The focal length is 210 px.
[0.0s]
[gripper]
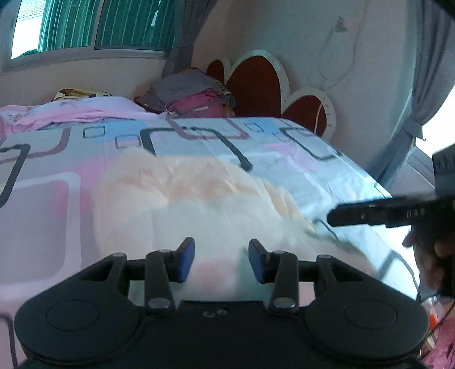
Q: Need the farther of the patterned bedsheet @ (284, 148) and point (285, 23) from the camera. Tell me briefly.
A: Of the patterned bedsheet @ (284, 148) and point (285, 23), the one farther from the camera is point (285, 23).
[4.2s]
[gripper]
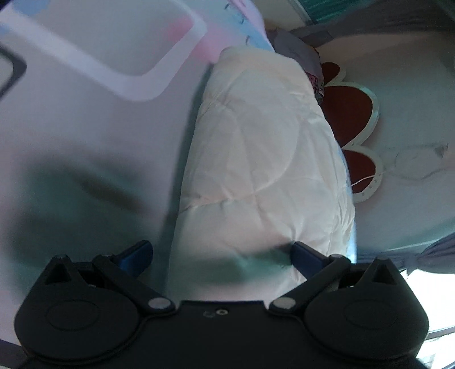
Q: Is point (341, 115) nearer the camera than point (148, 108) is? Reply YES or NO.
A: NO
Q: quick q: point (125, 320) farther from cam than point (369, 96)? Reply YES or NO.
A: NO
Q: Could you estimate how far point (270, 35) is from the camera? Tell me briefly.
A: Measured from the camera, point (270, 35) is 1218 mm away.
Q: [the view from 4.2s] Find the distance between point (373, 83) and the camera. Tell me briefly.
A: The camera is separated from point (373, 83) by 1238 mm.
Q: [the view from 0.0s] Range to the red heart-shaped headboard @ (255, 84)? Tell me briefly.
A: The red heart-shaped headboard @ (255, 84) appears at a camera distance of 1384 mm.
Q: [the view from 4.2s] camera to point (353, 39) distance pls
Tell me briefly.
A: Measured from the camera, point (353, 39) is 1251 mm away.
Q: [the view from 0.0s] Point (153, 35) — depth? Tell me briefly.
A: From the lens, point (153, 35) is about 1361 mm away.
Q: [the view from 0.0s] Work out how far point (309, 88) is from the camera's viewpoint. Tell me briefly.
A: Seen from the camera, point (309, 88) lies at a depth of 1095 mm.
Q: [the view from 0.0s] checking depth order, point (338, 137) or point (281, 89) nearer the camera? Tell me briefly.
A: Checking point (338, 137) against point (281, 89), the one with less depth is point (338, 137).
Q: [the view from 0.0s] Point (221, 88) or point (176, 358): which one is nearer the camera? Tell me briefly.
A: Of point (221, 88) and point (176, 358), nearest the camera position is point (176, 358).
